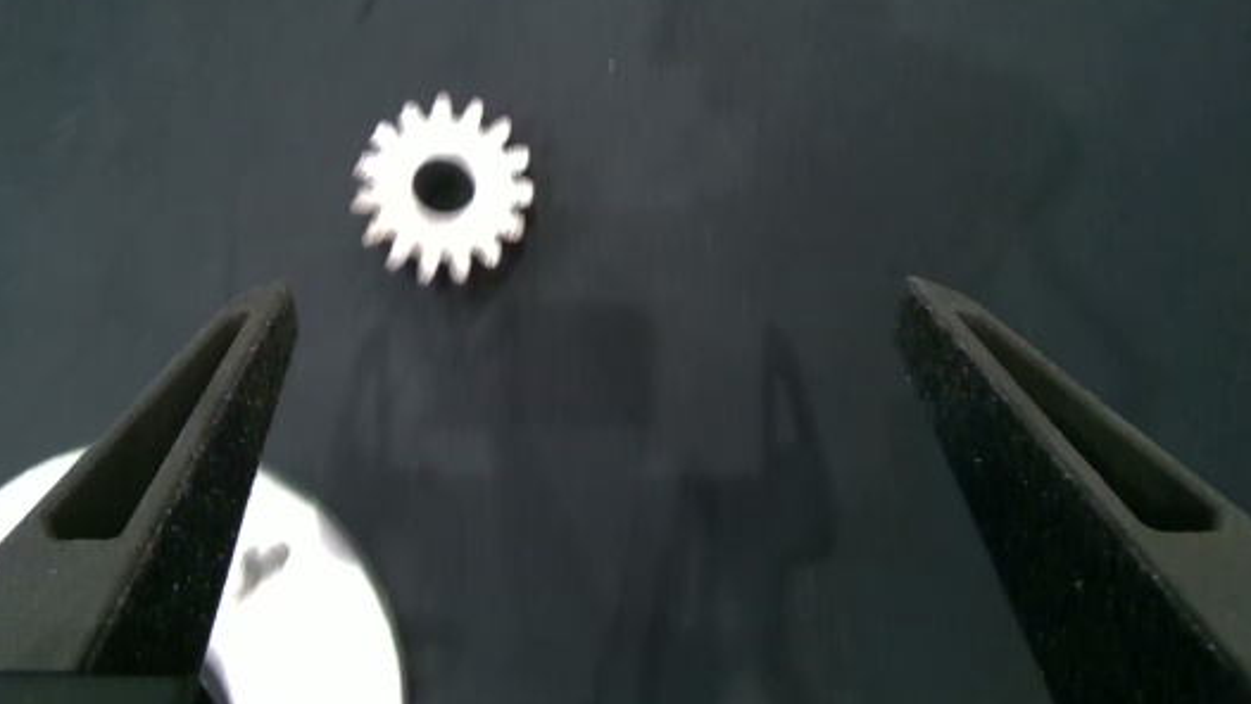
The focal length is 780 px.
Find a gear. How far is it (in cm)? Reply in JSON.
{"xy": [448, 191], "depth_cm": 19.2}
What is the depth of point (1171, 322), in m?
0.197
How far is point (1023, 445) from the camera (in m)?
0.091
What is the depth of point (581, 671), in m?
0.204
